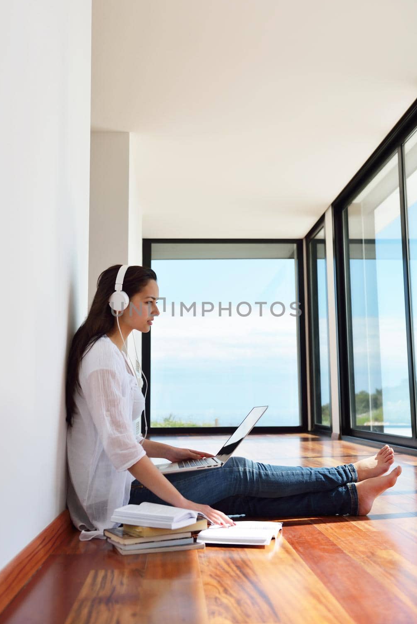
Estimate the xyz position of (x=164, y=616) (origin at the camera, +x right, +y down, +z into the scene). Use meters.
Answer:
(-0.08, 0.57, 1.12)

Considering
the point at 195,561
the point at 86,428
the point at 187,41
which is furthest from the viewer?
the point at 187,41

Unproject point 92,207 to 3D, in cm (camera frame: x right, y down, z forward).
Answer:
(-87, -78, 445)

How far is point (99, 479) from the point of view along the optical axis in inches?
69.1

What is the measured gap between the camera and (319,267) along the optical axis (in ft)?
22.5

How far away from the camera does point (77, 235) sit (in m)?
2.11

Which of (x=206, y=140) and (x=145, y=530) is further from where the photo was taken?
(x=206, y=140)

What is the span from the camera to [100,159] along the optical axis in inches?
176

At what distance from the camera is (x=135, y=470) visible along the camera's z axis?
1.63 m

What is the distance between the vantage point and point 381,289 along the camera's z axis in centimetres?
479

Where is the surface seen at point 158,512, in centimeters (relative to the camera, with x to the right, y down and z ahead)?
(-13, 52, 157)

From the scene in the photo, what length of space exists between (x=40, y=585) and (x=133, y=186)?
4.06 metres

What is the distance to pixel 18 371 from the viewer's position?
1287 millimetres

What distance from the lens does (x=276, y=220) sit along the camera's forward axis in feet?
22.3

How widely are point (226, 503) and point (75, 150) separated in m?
1.32

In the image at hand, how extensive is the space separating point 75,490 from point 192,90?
289cm

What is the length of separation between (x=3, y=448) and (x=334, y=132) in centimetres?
396

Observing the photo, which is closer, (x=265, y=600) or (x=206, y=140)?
(x=265, y=600)

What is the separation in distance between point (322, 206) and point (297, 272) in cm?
135

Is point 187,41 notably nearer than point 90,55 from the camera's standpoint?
No

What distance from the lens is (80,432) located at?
182 cm

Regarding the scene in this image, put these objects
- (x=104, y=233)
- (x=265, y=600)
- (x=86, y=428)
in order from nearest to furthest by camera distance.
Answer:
(x=265, y=600)
(x=86, y=428)
(x=104, y=233)

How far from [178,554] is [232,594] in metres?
0.34
